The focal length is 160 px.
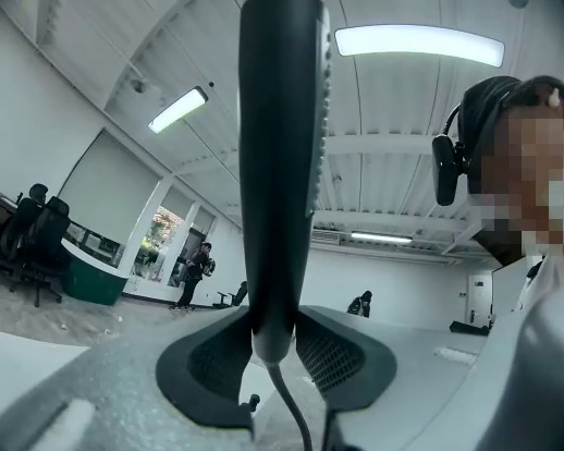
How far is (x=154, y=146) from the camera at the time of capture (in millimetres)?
2445

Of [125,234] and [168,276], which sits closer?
[125,234]

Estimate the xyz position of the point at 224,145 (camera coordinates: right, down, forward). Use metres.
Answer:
(-0.860, -1.233, 2.272)

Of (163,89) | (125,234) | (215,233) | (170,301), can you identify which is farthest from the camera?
(215,233)

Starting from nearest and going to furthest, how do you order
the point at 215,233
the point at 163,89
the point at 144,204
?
1. the point at 163,89
2. the point at 144,204
3. the point at 215,233

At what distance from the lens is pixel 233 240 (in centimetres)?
496.3

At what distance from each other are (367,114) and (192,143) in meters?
2.549

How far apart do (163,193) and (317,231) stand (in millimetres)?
3611

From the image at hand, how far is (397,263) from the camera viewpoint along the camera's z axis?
3700 mm

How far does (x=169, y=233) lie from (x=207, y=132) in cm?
246.2

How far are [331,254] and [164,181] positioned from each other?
14.662ft

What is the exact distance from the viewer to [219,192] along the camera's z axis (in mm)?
3735

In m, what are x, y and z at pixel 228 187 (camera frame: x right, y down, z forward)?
(-1.185, -0.838, 3.455)

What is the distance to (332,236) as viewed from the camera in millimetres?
3937

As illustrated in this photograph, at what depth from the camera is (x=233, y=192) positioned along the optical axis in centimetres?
356.6

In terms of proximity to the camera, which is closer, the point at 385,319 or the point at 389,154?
the point at 389,154

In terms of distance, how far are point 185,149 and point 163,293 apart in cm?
310.4

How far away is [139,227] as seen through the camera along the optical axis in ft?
8.482

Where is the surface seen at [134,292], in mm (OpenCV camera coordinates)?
(-2900, 1340, 2390)

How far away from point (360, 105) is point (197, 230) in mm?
4217

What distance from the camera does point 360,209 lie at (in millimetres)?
2970

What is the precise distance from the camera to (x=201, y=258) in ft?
11.872

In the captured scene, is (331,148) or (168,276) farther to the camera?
(168,276)
